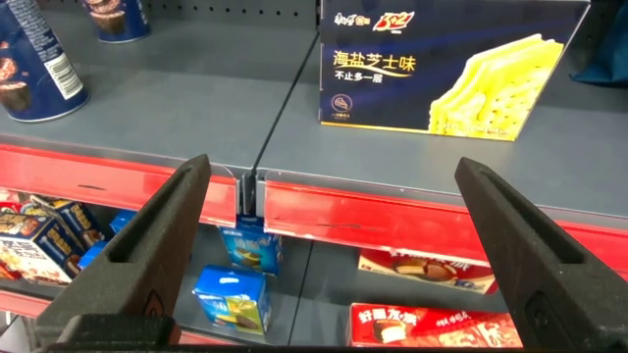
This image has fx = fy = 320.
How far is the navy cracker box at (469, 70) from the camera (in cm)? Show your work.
Physical size ≈ 16.3 cm
Edges: (321, 70), (552, 70)
Size in the image = 552 - 321 = 231 px
Distance = focal length * physical size / size in the image = 320 * 16.3 / 231 = 22.6 cm
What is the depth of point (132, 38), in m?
0.419
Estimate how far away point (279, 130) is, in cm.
28.0
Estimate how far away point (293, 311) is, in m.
0.567
